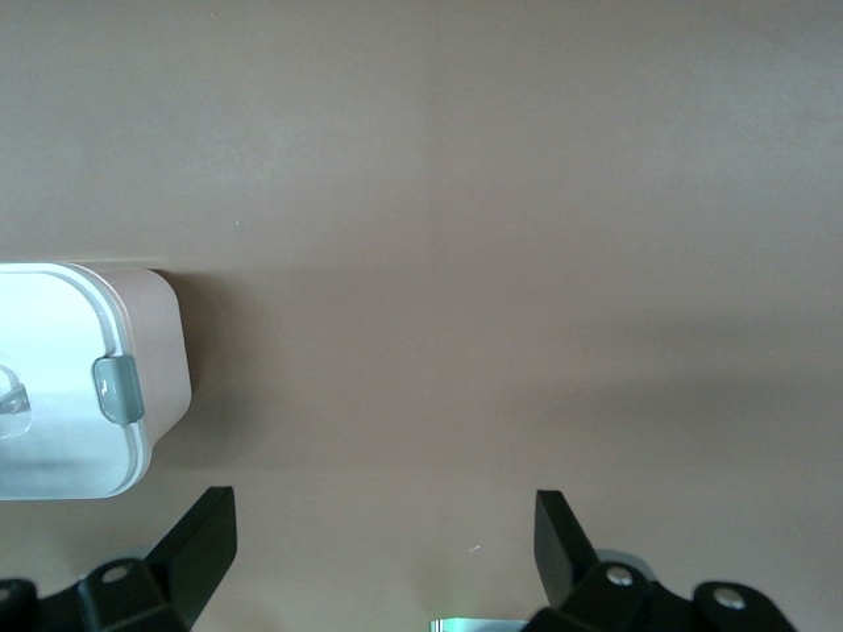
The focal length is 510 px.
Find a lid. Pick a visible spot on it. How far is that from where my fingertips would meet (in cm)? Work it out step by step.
Where the fingertips would meet: pixel (391, 503), depth ≈ 16.4 cm
Lid: pixel (74, 441), depth ≈ 47.7 cm
Forward = object depth - fingertip depth = 47.7 - 16.4 = 31.3 cm
Right of the fingertips ≈ -32.0 cm
Down from the fingertips ≈ 5.7 cm
Straight-line distance = √(forward² + right² + down²) = √(31.3² + (-32.0)² + 5.7²) = 45.1 cm
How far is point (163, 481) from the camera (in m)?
0.661
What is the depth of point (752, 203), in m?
0.538
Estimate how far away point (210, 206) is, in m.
0.582
